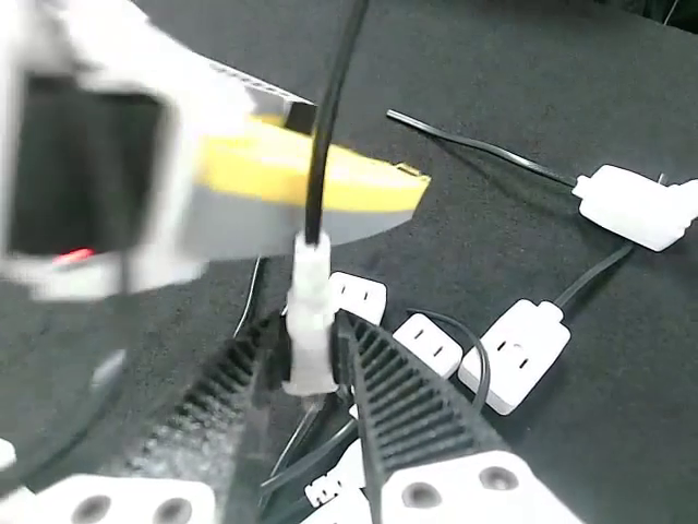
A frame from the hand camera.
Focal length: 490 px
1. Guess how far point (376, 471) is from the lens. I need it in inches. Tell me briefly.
Estimated at 3.2 in.
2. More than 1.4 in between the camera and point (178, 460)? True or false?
True
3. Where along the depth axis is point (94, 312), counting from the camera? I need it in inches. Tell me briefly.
Depth: 10.6 in.
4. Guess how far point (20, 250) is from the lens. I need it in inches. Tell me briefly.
3.3 in, roughly.
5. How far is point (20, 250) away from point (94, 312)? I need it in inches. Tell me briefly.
About 8.1 in.
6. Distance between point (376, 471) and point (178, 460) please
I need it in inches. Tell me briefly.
Best guess: 1.3 in.
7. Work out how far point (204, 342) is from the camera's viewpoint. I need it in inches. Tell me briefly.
About 10.1 in.
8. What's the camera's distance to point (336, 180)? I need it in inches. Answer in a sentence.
It's about 4.3 in away.
